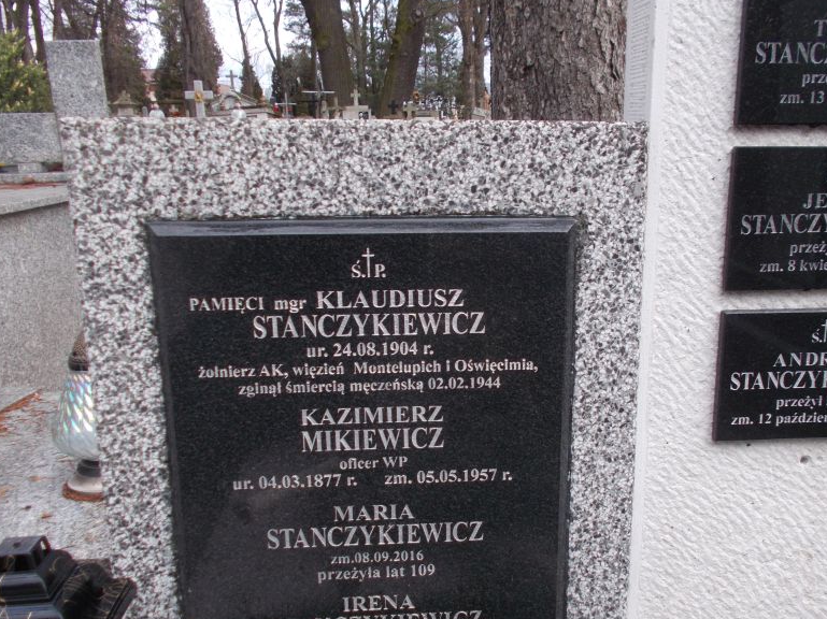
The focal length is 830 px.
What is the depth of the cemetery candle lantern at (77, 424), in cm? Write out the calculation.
Opposite edges: (78, 334), (97, 500)
Actual size ≈ 30.9 cm
Size in pixels = √((97 - 78)² + (500 - 334)²) = 167 px
Distance = focal length × actual size / size in pixels = 830 × 30.9 / 167 = 153.6 cm
